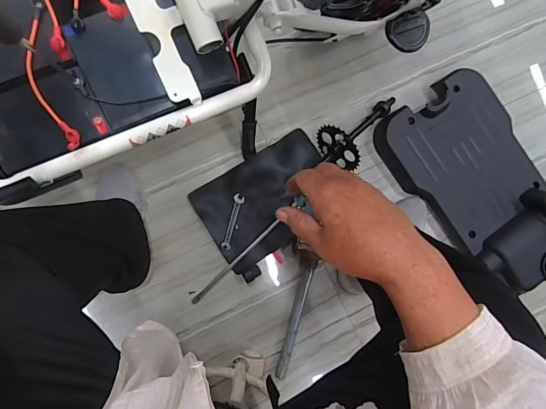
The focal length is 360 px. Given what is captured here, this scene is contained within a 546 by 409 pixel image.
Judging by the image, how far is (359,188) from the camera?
0.304 m

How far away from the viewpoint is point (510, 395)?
0.825 feet

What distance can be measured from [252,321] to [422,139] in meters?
0.534

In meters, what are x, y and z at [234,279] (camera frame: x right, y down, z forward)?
(-0.081, 0.159, 0.759)

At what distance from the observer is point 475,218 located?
0.791 meters

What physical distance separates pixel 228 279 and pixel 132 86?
41.8cm

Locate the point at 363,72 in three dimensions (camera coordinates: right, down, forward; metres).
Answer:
(0.207, -0.302, 0.839)

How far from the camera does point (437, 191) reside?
2.588ft

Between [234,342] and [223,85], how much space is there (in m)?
0.502

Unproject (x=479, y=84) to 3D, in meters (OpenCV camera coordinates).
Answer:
(0.461, -0.267, 0.813)

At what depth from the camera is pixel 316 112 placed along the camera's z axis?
2.666 ft

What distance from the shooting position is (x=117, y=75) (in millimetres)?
512

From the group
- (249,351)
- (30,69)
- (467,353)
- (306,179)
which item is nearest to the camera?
(467,353)

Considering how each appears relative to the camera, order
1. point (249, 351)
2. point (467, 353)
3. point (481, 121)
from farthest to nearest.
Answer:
point (481, 121), point (249, 351), point (467, 353)

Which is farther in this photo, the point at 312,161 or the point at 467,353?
the point at 312,161

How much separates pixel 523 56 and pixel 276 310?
0.842 m

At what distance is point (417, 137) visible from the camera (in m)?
0.788

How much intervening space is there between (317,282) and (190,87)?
477 millimetres

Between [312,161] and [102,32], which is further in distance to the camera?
[312,161]

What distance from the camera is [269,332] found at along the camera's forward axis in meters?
0.757

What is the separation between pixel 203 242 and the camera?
75.7 centimetres

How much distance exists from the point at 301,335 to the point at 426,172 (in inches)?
17.45

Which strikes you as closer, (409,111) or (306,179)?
(306,179)
